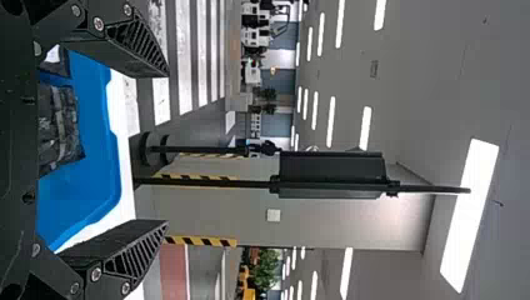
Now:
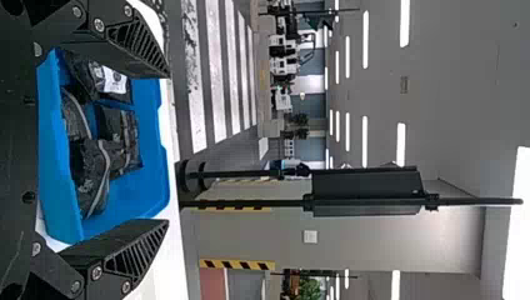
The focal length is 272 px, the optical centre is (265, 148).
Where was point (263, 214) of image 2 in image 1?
[227, 191]
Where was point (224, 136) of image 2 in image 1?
[189, 108]
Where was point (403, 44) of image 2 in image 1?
[377, 27]
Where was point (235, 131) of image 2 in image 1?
[202, 104]
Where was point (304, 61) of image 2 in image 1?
[277, 34]
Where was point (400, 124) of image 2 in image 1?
[367, 108]
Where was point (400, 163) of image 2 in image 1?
[363, 144]
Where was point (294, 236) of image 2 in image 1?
[257, 215]
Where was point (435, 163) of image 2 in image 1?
[395, 148]
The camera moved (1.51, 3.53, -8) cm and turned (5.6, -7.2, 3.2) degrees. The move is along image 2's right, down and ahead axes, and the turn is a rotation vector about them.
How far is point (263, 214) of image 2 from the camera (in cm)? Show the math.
In image 1: (227, 191)
Lens distortion: small
Without the rotation = (227, 191) rotated by (-5.6, 7.2, -3.2) degrees = (264, 219)
Shift in y = 219 - 214 = 5 px, too small to triangulate
Estimated depth ≈ 263.7 cm
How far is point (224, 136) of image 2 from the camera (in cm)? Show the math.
In image 1: (189, 108)
Lens distortion: small
Without the rotation = (189, 108) rotated by (-5.6, 7.2, -3.2) degrees = (224, 139)
Shift in y = 139 - 136 = 3 px, too small to triangulate
Estimated depth ≈ 396.2 cm
